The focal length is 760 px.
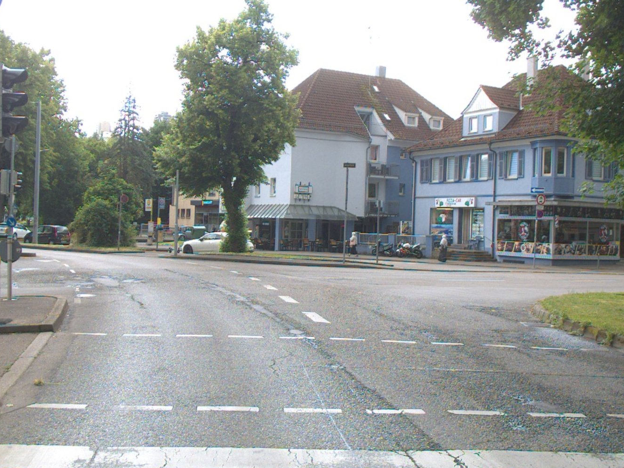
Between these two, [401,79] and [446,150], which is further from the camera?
[401,79]

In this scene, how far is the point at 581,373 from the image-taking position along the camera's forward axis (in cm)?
861

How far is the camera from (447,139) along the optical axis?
5252 cm

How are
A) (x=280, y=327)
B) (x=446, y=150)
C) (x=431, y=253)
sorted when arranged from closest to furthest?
(x=280, y=327) → (x=431, y=253) → (x=446, y=150)

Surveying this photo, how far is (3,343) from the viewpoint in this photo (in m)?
9.19

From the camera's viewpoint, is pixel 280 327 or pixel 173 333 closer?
pixel 173 333

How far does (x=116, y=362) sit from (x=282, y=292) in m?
9.16

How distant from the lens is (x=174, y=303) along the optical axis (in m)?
14.5

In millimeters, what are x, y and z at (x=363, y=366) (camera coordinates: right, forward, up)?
(563, 8383, -1391)

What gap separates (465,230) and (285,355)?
43562 millimetres

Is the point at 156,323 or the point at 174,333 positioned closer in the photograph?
the point at 174,333

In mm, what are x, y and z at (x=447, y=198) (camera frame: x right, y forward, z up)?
(9208, 51919, 2341)

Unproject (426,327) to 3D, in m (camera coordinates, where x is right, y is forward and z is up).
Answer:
(1.85, 12.31, -1.43)

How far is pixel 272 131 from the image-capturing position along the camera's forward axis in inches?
1525

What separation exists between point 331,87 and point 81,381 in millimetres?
56883

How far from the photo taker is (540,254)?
44677 mm

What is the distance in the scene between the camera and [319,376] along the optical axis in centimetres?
772

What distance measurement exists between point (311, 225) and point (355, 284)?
3602 cm

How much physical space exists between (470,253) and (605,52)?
103ft

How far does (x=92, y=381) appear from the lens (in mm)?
7155

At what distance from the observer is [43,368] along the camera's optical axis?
24.7 ft

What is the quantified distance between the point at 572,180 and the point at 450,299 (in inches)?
1160

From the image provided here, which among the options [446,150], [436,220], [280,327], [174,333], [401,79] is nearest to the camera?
[174,333]
